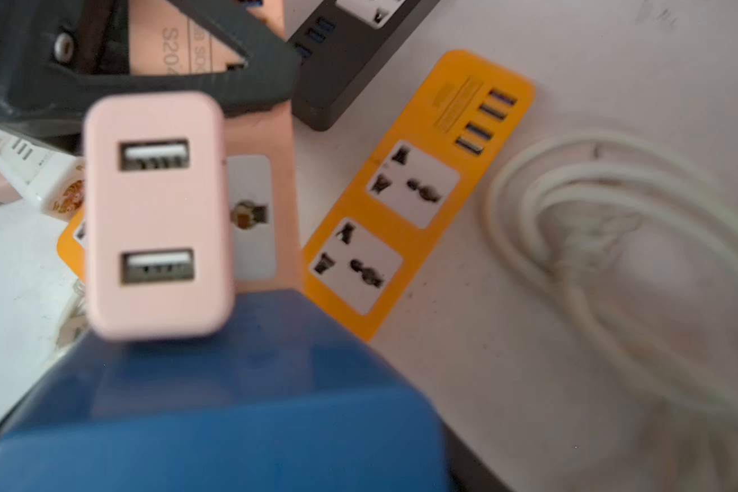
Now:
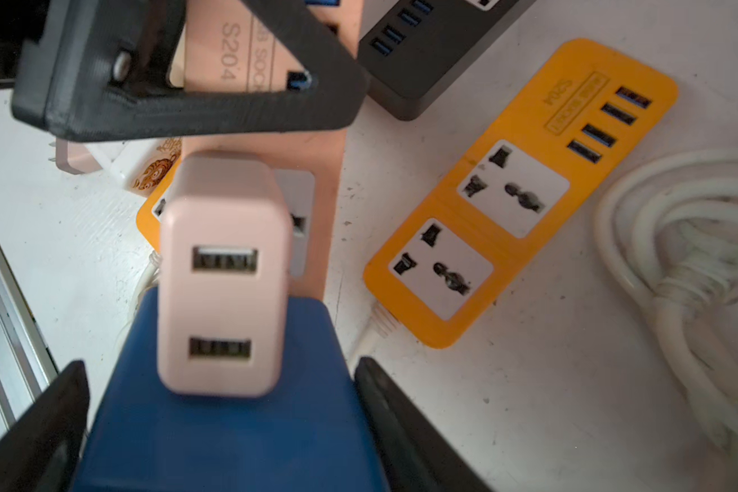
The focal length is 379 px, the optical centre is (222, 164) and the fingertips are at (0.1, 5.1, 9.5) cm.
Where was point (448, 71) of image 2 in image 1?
[352, 81]
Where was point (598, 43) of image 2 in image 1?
[471, 53]
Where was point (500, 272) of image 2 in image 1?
[408, 263]
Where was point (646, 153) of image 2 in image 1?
[517, 144]
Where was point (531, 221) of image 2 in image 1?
[431, 212]
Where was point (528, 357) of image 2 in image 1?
[443, 344]
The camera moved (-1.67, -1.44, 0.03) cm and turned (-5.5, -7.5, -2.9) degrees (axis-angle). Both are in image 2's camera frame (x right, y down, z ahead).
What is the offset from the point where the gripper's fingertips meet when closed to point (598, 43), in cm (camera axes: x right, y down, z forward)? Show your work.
In image 1: (471, 53)
Lens distortion: small
With the camera's turn undone = (471, 53) rotated by (5.5, 7.5, 2.9) degrees = (567, 14)
Shift in x = 567 - 598 = -31 px
Pixels from centre = 567 - 222 = 345 px
Depth = (focal length · move right - pixels from centre · move ahead) / shift = (379 · (-1.67) - 345 · 0.03) / (-31) = (-632.93 - 10.35) / (-31) = -643.28 / (-31) = 20.8 cm
Right of the camera ≈ 20.7 cm
Down from the camera ≈ -6.2 cm
Offset = (right, down, depth) - fingertips = (20.7, -6.2, 20.8) - (0.1, 5.1, 9.5) = (20.6, -11.3, 11.3) cm
Is that point where the fingertips would close? no
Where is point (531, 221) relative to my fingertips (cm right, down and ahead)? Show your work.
In image 1: (431, 212)
Lens distortion: small
With the camera's turn undone = (431, 212) rotated by (5.5, 7.5, 2.9) degrees = (497, 190)
Shift in x = 497 - 531 = -34 px
Pixels from centre = 497 - 222 = 275 px
Depth = (focal length · move right - pixels from centre · move ahead) / shift = (379 · (-1.67) - 275 · 0.03) / (-34) = (-632.93 - 8.25) / (-34) = -641.18 / (-34) = 18.9 cm
Right of the camera ≈ 15.5 cm
Down from the camera ≈ 2.7 cm
Offset = (right, down, depth) - fingertips = (15.5, 2.7, 18.9) - (0.1, 5.1, 9.5) = (15.4, -2.4, 9.4) cm
Is that point where the fingertips would close? no
